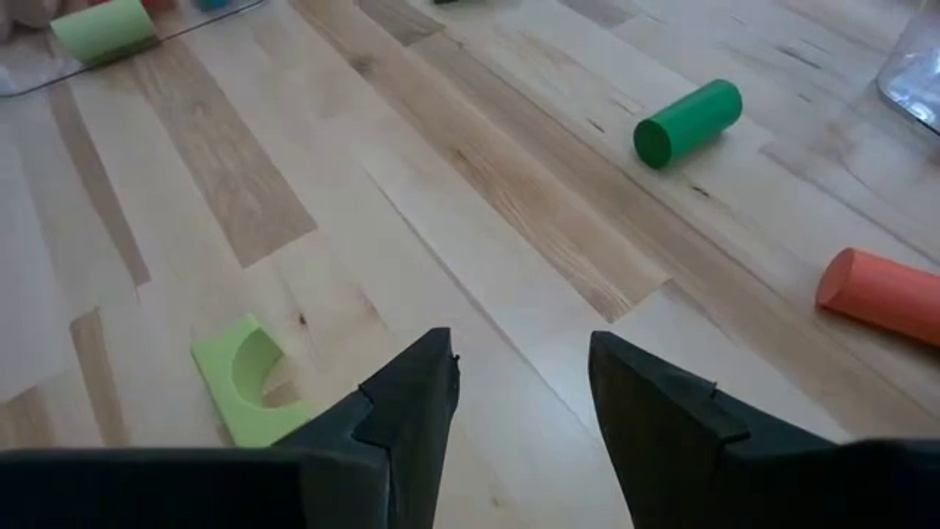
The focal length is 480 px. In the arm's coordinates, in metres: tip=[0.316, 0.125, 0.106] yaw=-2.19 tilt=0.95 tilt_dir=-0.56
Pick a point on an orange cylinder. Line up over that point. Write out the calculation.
Orange cylinder: pixel (881, 296)
Spot straight below the gripper: (523, 456)
Error right in the picture ~ 0.162 m
Error up in the picture ~ 0.061 m
Picture right, in the arm's axes = (cos(yaw), sin(yaw)) = (cos(-2.19), sin(-2.19)) = (-0.580, -0.814)
Picture up, in the arm's axes = (-sin(yaw), cos(yaw)) = (0.814, -0.580)
Move = error right * picture right + error up * picture up = 0.162 * (-0.580, -0.814) + 0.061 * (0.814, -0.580) = (-0.044, -0.167) m
Target = tip + move = (0.316, 0.125) + (-0.044, -0.167) = (0.272, -0.042) m
Distance to move = sqrt((-0.044)**2 + (-0.167)**2) = 0.173 m
Lined up before moving (within 0.02 m)? 0.173 >= 0.02, so no
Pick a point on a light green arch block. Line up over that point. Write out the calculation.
Light green arch block: pixel (243, 384)
Spot straight below the gripper: (523, 456)
Error right in the picture ~ -0.118 m
Error up in the picture ~ 0.025 m
Picture right, in the arm's axes = (cos(yaw), sin(yaw)) = (cos(-2.19), sin(-2.19)) = (-0.580, -0.814)
Picture up, in the arm's axes = (-sin(yaw), cos(yaw)) = (0.814, -0.580)
Move = error right * picture right + error up * picture up = -0.118 * (-0.580, -0.814) + 0.025 * (0.814, -0.580) = (0.089, 0.082) m
Target = tip + move = (0.316, 0.125) + (0.089, 0.082) = (0.405, 0.207) m
Distance to move = sqrt(0.089**2 + 0.082**2) = 0.121 m
Lined up before moving (within 0.02 m)? 0.121 >= 0.02, so no
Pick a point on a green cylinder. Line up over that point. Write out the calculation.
Green cylinder: pixel (689, 121)
Spot straight below the gripper: (523, 456)
Error right in the picture ~ 0.102 m
Error up in the picture ~ 0.174 m
Picture right, in the arm's axes = (cos(yaw), sin(yaw)) = (cos(-2.19), sin(-2.19)) = (-0.580, -0.814)
Picture up, in the arm's axes = (-sin(yaw), cos(yaw)) = (0.814, -0.580)
Move = error right * picture right + error up * picture up = 0.102 * (-0.580, -0.814) + 0.174 * (0.814, -0.580) = (0.082, -0.184) m
Target = tip + move = (0.316, 0.125) + (0.082, -0.184) = (0.398, -0.059) m
Distance to move = sqrt(0.082**2 + (-0.184)**2) = 0.201 m
Lined up before moving (within 0.02 m)? 0.201 >= 0.02, so no
